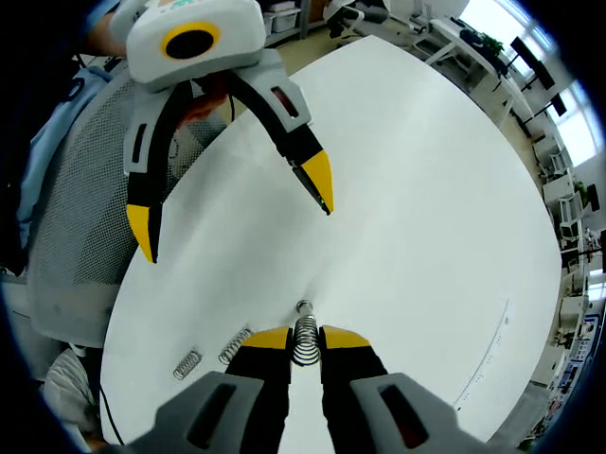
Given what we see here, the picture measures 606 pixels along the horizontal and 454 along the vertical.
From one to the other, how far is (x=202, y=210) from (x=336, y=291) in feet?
0.586

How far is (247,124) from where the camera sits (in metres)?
0.233

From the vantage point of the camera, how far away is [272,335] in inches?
3.58

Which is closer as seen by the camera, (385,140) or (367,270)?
(367,270)

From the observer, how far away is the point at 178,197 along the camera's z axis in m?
0.210

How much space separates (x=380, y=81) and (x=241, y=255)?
373 millimetres

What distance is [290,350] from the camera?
0.277 feet

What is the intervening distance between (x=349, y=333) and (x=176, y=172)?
28.6 cm

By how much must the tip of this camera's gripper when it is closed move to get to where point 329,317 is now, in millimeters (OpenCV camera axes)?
(20, 28, 77)

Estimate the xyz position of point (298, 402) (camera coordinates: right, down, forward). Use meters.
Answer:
(-0.010, 0.207, 0.180)

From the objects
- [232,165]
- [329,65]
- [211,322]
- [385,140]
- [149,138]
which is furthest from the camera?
[329,65]

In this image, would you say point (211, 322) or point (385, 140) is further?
point (385, 140)

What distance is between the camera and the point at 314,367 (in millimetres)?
191

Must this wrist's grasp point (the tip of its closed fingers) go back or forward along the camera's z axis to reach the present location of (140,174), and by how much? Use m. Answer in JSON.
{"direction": "back", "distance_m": 0.030}

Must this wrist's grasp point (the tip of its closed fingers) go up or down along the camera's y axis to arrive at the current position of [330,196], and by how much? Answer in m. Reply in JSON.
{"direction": "up", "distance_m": 0.090}

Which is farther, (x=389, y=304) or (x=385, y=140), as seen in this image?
(x=385, y=140)

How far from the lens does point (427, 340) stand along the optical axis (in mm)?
204

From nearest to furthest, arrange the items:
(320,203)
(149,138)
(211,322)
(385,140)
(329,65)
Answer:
(149,138)
(320,203)
(211,322)
(385,140)
(329,65)

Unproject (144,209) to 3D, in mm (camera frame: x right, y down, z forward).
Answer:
(-112, -17, 104)

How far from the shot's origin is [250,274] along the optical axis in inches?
8.00

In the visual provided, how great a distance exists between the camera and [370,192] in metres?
0.229

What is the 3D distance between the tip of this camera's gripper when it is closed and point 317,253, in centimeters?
9.7

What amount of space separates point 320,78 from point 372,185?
0.212 meters

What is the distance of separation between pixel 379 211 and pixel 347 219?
4.3 cm

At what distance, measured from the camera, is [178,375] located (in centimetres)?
16.3

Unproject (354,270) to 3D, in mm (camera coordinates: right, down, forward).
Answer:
(52, 40, 213)

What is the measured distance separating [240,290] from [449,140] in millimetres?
403
